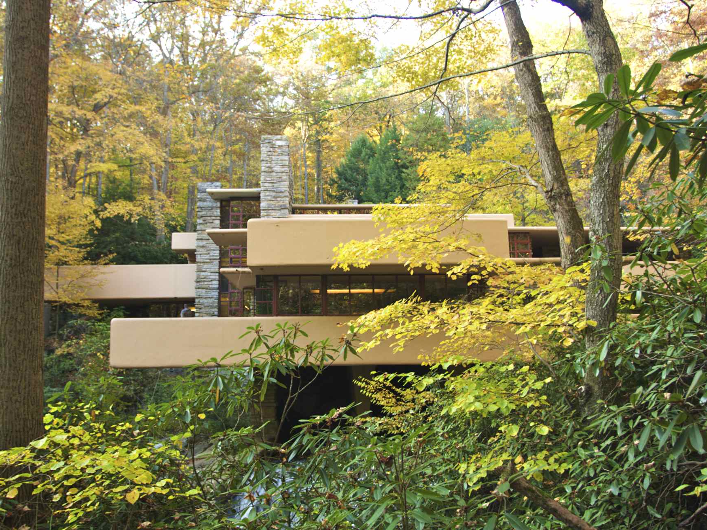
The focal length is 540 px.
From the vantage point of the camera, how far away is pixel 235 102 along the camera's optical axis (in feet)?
73.1

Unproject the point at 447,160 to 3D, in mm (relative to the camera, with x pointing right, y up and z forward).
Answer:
(1241, 1374, 7162)

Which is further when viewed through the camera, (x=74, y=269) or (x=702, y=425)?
(x=74, y=269)

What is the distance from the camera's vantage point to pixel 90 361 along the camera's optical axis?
13.7 metres

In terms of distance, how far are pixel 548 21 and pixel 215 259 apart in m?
17.0

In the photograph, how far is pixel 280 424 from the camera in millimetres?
2359

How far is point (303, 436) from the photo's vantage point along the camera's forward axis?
2.35m

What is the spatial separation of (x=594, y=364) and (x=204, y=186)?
44.6 ft

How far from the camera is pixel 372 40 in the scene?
6.59 m

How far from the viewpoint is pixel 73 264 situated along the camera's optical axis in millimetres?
16143

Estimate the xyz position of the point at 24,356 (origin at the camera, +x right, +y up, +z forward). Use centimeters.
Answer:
(-234, -65, 378)

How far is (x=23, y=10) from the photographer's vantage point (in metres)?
4.00

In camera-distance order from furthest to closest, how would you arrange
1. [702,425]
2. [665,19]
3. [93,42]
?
1. [93,42]
2. [665,19]
3. [702,425]

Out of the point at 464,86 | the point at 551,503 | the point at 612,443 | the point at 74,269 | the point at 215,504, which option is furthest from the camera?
the point at 464,86

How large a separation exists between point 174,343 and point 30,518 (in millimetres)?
6725

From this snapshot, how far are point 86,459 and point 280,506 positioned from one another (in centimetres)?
93

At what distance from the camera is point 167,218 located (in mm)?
20715

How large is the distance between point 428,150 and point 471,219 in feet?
34.1

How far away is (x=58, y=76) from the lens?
1578 cm

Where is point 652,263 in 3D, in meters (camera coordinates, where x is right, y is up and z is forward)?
(1.63, 0.01, 3.00)

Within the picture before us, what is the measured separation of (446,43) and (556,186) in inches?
102

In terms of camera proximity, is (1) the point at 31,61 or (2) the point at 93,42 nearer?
(1) the point at 31,61

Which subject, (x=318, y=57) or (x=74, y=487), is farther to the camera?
(x=318, y=57)
